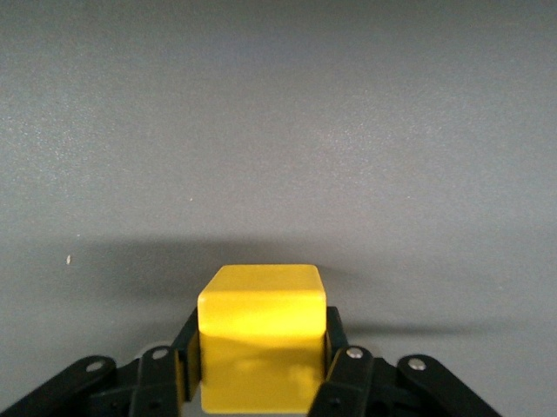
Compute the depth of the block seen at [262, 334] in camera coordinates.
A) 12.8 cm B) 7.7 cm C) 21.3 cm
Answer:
A
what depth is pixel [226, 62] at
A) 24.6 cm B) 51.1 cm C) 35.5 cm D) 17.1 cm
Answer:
D
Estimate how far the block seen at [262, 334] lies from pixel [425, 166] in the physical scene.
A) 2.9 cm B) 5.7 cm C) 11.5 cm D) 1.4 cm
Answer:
C
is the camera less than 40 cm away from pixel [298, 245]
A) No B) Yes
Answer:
B
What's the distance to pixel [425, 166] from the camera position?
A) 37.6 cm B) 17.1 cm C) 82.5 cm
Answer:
B
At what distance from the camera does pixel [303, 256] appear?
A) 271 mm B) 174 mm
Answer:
B
